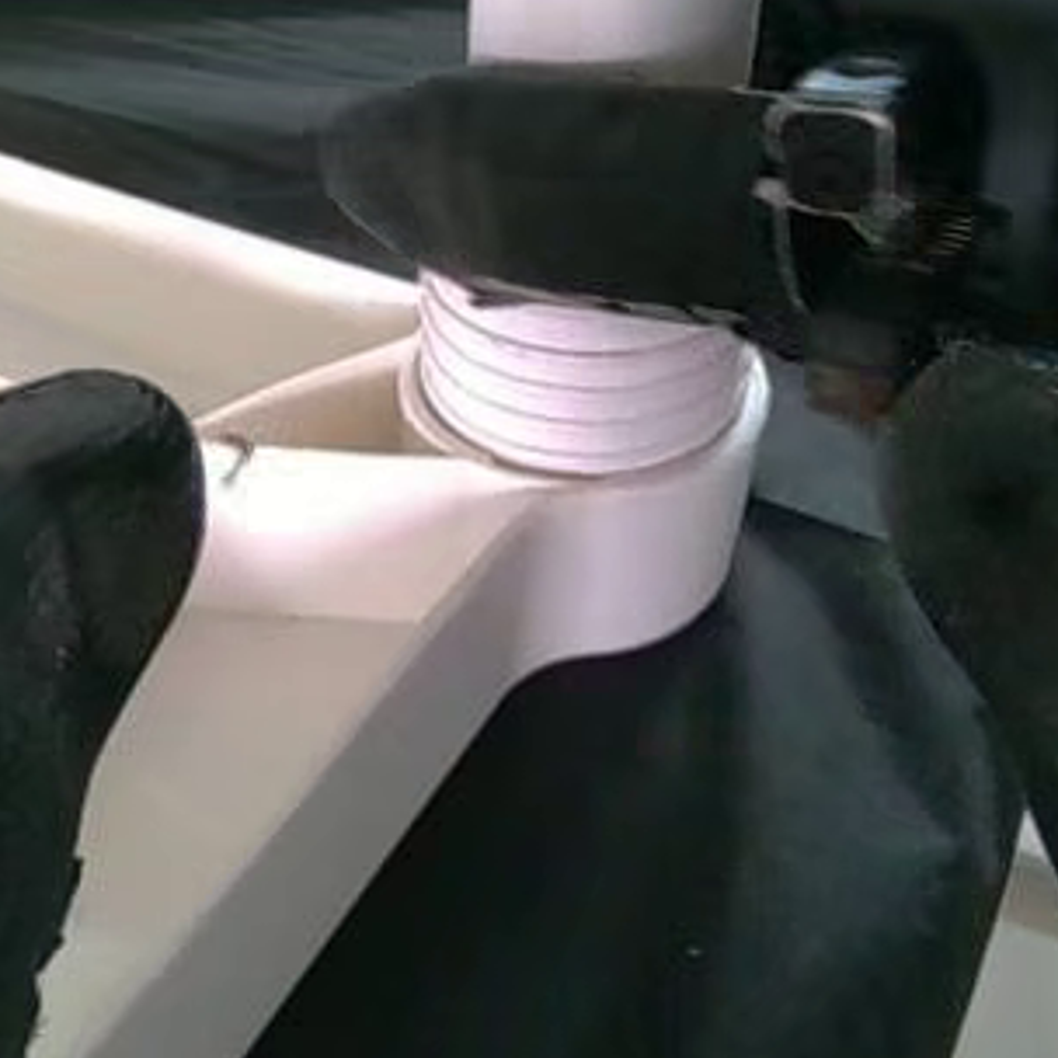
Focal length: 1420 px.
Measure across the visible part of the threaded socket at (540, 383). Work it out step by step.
Physical size ≈ 4.8 cm
Opposite edges: (418, 361), (733, 419)
Apparent size = √((733 - 418)² + (419 - 361)²) = 320 px
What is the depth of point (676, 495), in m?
0.214
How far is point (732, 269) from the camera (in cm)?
14.7
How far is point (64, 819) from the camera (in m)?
0.078
